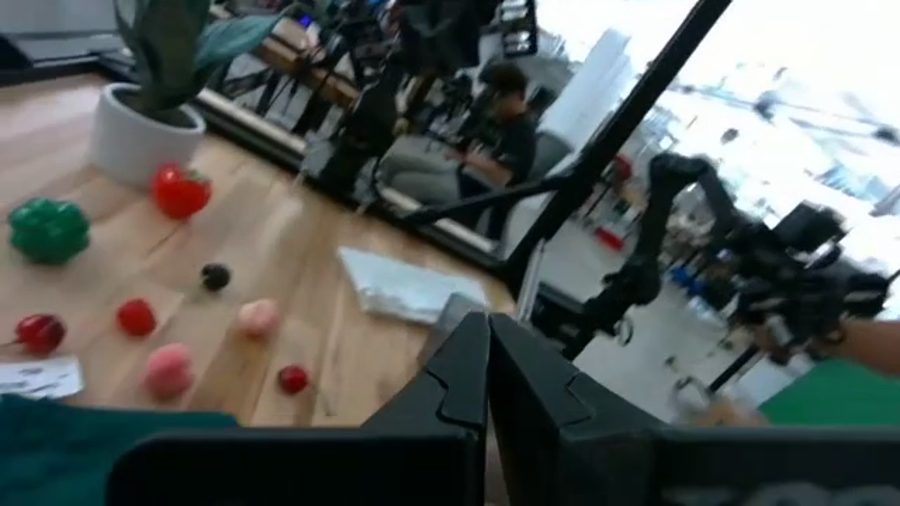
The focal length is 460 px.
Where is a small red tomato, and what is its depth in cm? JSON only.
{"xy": [183, 189], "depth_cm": 45.8}
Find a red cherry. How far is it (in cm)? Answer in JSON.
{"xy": [38, 329], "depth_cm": 27.9}
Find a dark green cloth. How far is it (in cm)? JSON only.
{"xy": [63, 442], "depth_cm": 23.8}
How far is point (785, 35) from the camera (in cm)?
340.1
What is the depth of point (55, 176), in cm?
42.4
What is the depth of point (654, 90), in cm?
69.4
